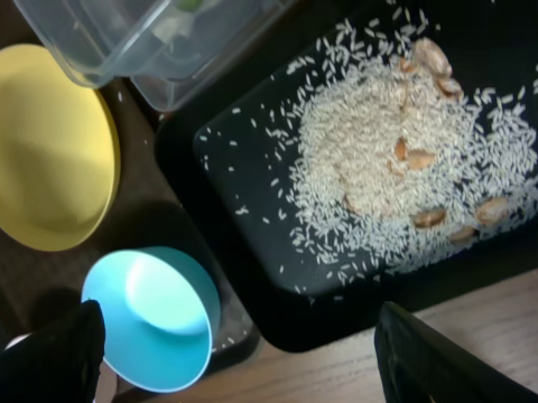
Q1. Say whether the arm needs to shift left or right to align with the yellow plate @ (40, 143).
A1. Left

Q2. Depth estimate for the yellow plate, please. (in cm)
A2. 34.4 cm

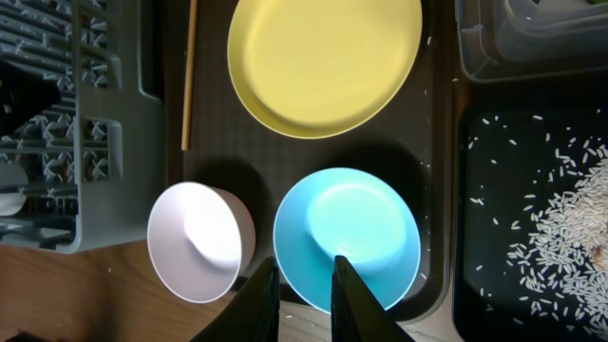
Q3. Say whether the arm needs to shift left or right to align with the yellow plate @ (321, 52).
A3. Right

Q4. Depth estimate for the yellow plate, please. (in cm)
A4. 29.5 cm

